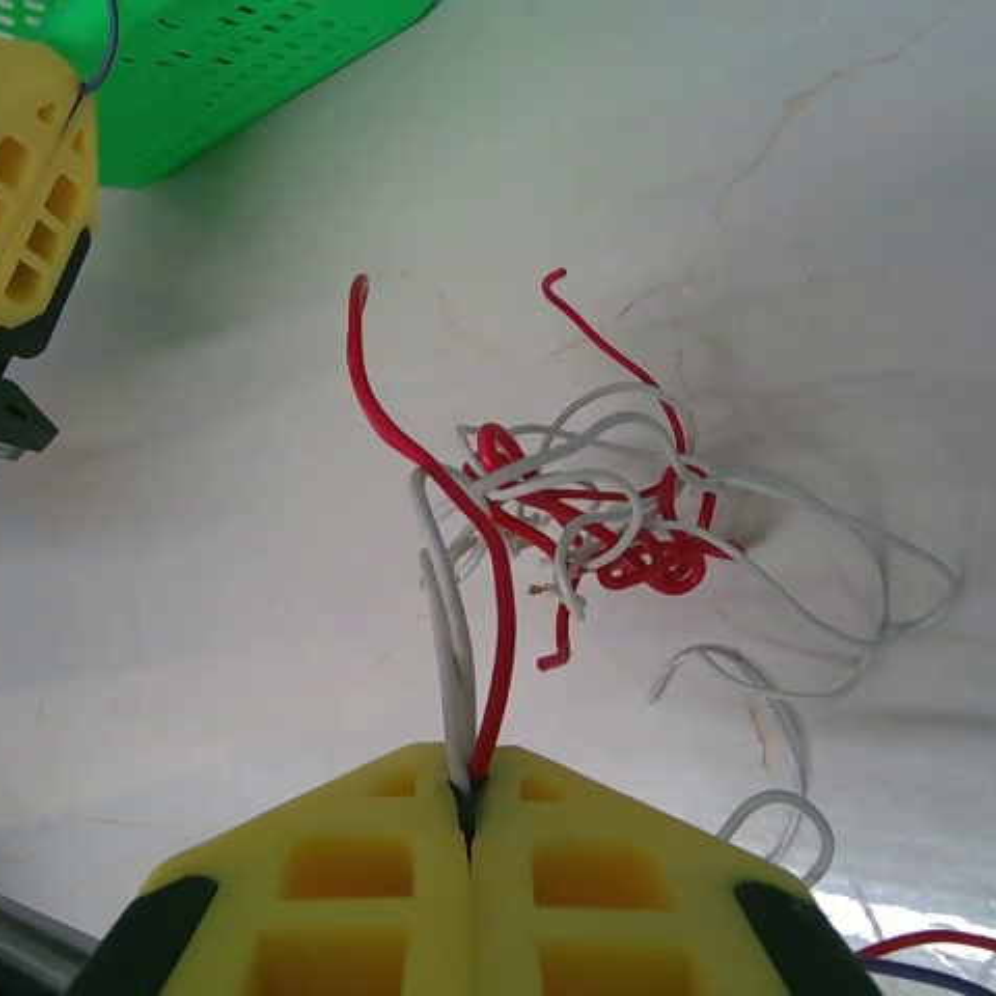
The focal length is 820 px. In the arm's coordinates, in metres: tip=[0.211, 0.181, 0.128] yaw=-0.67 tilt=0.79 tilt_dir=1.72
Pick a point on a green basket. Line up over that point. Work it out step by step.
Green basket: pixel (206, 67)
Going straight down, the gripper lands at: (774, 663)
Offset right in the image ≈ -0.151 m
Offset up in the image ≈ 0.170 m
Image right, in the arm's axes = (cos(yaw), sin(yaw)) = (cos(-0.67), sin(-0.67)) = (0.784, -0.621)
Image up, in the arm's axes = (-sin(yaw), cos(yaw)) = (0.621, 0.784)
Move = offset right × image right + offset up × image up = -0.151 × (0.784, -0.621) + 0.170 × (0.621, 0.784) = (-0.013, 0.227) m
Target = tip + move = (0.211, 0.181) + (-0.013, 0.227) = (0.198, 0.408) m
Length of the move = √((-0.013)² + 0.227²) = 0.227 m
Lined up before the move (within 0.02 m)? 0.227 ≥ 0.02, so no
